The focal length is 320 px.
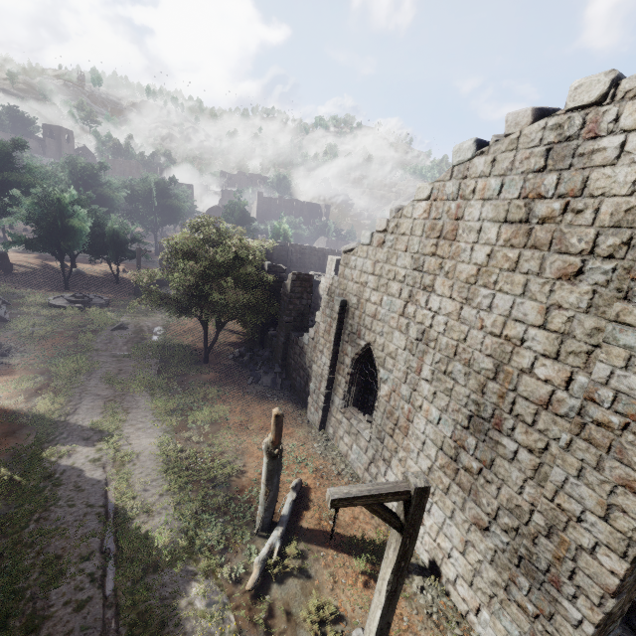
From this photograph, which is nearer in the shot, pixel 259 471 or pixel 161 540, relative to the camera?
pixel 161 540

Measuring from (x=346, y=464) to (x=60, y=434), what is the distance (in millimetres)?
10490

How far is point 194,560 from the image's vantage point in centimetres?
785

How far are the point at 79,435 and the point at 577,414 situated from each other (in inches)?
578

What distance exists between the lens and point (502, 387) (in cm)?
679

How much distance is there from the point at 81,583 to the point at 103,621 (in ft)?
3.61

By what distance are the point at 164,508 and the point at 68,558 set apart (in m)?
2.23

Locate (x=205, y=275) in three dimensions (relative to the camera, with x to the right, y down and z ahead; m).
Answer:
(-6.01, -2.25, 16.94)

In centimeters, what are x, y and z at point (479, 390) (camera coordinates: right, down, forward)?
(370, 165, 728)

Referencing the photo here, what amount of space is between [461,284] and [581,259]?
8.21 ft

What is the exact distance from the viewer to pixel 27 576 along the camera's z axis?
23.1ft

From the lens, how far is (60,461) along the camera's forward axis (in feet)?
33.8

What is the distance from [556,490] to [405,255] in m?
6.45

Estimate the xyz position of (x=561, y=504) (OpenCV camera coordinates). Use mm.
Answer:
(4202, 3209, 5477)

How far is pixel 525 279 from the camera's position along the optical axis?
251 inches

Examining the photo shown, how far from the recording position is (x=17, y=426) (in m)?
11.8

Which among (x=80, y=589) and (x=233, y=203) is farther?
(x=233, y=203)

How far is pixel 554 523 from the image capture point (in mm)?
5578

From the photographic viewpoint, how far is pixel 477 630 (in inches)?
281

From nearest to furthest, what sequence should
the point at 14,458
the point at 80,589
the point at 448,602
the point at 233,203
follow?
the point at 80,589 → the point at 448,602 → the point at 14,458 → the point at 233,203

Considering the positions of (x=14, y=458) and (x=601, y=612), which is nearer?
(x=601, y=612)

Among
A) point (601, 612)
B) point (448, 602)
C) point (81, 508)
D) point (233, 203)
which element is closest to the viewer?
point (601, 612)

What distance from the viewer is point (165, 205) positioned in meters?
53.9
